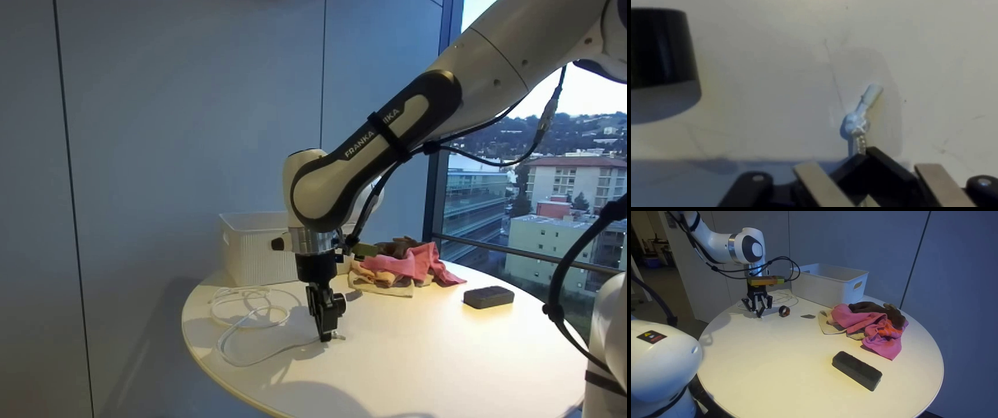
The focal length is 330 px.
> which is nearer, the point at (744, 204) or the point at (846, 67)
Should be the point at (744, 204).
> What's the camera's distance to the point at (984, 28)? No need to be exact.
That's 16cm.
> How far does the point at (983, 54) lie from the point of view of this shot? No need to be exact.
Its depth is about 16cm.
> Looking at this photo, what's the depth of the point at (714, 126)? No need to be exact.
15cm, roughly.
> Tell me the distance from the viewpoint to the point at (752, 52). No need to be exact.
15cm, roughly.
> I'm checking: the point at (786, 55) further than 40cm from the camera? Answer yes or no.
no
